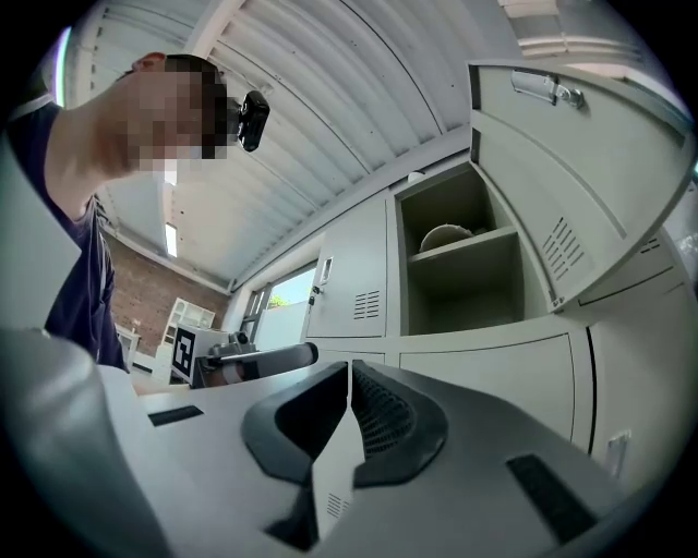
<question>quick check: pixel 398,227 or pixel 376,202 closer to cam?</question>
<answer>pixel 398,227</answer>
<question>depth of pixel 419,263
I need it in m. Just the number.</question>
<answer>0.40</answer>
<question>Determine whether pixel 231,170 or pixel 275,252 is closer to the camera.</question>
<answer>pixel 231,170</answer>
